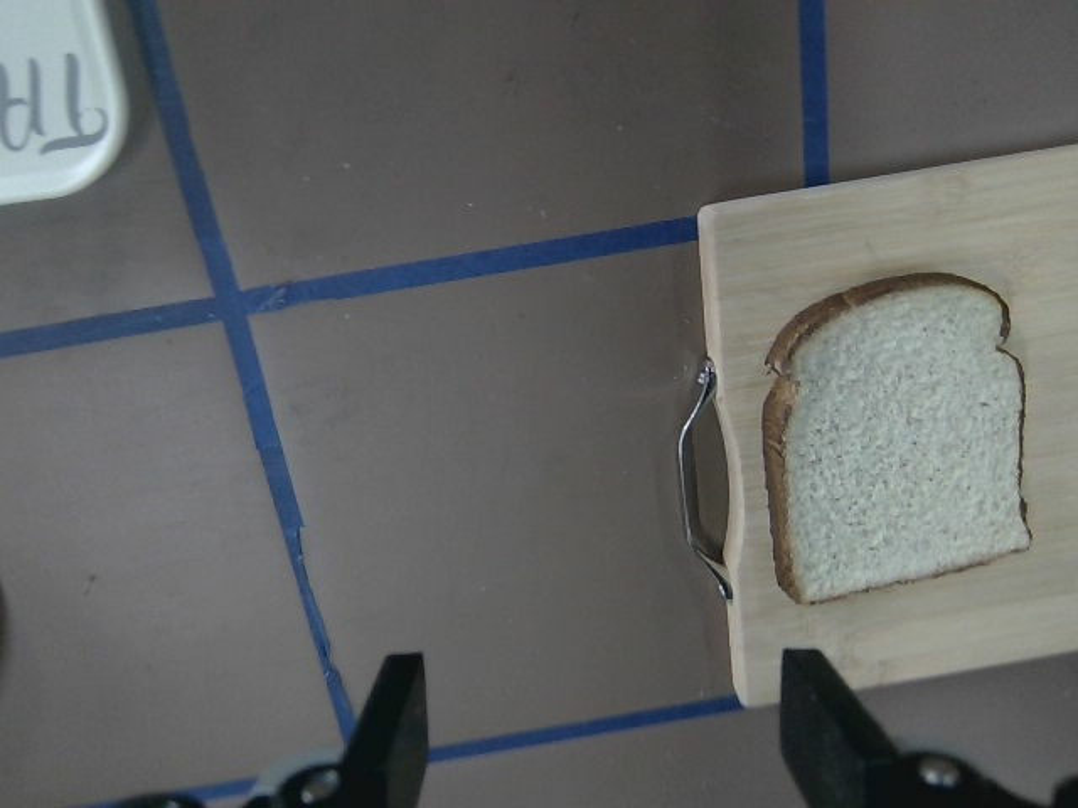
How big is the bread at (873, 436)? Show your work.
Physical span ≈ 11.1 cm
Endpoints: (764, 448), (1021, 422)
Span in pixels = √((1021 − 764)² + (448 − 422)²) = 258 px
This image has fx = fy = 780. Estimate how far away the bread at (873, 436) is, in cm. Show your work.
Depth = focal length × physical span ÷ span in pixels = 780 × 11.1 ÷ 258 = 33.6 cm
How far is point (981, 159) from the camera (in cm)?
31.1
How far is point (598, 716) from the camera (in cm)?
39.1
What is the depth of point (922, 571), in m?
0.354
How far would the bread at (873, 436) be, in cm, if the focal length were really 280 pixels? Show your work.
Depth = focal length × physical span ÷ span in pixels = 280 × 11.1 ÷ 258 = 12.0 cm
